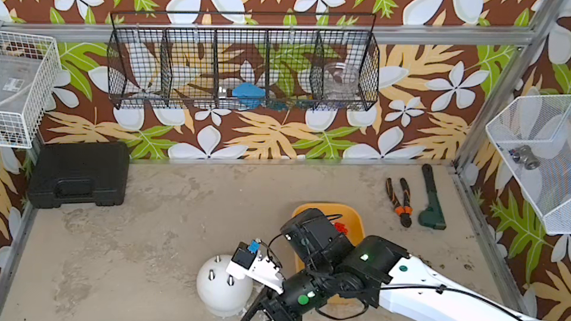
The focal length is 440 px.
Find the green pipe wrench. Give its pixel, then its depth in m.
(433, 216), 1.102 m
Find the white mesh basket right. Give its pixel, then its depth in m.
(546, 140), 0.916 m
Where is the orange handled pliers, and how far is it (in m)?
(405, 211), 1.107 m
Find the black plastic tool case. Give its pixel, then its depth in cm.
(84, 173), 120.6 cm
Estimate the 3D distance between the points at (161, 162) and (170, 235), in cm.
28.5
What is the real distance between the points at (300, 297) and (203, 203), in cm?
55.2
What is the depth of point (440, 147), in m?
1.230
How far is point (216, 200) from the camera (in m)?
1.160
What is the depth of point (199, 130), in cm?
119.4
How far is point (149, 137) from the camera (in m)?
1.212
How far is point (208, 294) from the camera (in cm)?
88.3
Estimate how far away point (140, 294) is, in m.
0.975
